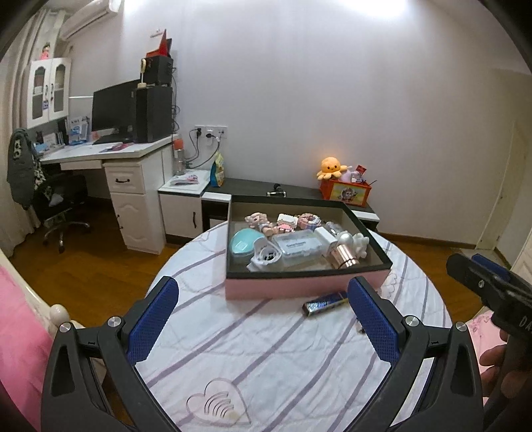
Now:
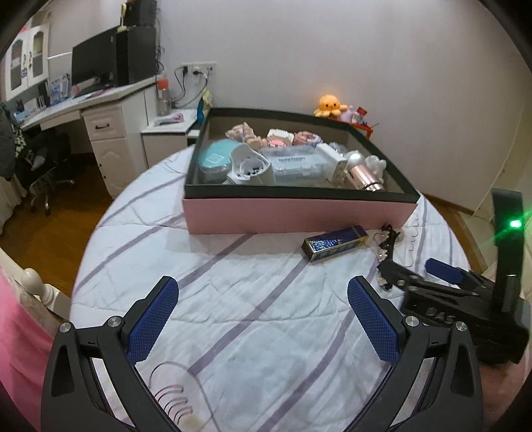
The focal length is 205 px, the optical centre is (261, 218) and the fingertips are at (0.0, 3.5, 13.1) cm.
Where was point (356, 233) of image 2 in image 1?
[341, 296]
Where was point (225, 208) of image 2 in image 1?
[252, 285]
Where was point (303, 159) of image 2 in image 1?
[304, 243]
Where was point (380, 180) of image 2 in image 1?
[363, 254]
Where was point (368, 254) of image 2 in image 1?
[349, 311]
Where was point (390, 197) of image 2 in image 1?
[368, 269]
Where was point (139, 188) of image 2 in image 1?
[182, 262]
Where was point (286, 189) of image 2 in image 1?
[292, 273]
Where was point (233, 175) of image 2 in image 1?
[255, 260]
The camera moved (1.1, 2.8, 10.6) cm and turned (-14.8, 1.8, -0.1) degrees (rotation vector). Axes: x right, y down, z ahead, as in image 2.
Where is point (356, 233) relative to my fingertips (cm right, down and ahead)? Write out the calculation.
In image 1: (341, 296)
Lens distortion: too large to triangulate
Depth ~ 21.0 cm
Right of the camera ~ 10.6 cm
Down from the camera ~ 1.6 cm
From the fingertips = (right, down, depth) - fingertips = (10.6, 1.6, 21.0) - (0.0, 3.5, 13.1) = (10.6, -1.9, 7.9) cm
Would the fingertips close on that exact spot? no
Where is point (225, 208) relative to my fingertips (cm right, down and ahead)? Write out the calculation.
In image 1: (252, 285)
Lens distortion: too large to triangulate
Depth ~ 18.0 cm
Right of the camera = (x - centre x) * depth / focal length = (225 - 261) * 18.0 / 205 = -3.2 cm
Down from the camera = (y - centre y) * depth / focal length = (208 - 218) * 18.0 / 205 = -0.9 cm
From the fingertips = (right, down, depth) - fingertips = (-3.2, -0.9, 18.0) - (0.0, 3.5, 13.1) = (-3.2, -4.4, 4.9) cm
Would the fingertips close on that exact spot? no
